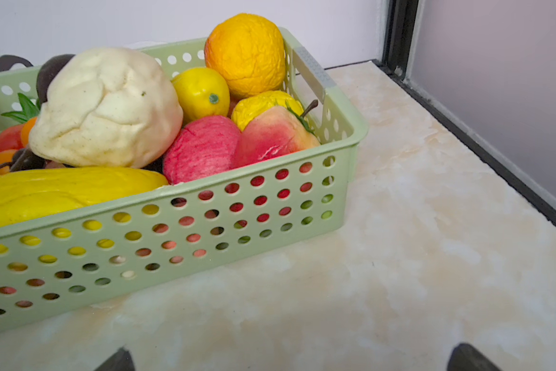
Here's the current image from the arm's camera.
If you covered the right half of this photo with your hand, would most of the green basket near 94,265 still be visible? Yes.
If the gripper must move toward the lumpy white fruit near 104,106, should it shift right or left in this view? Left.
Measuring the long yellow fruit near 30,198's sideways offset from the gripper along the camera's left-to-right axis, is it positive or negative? Negative.
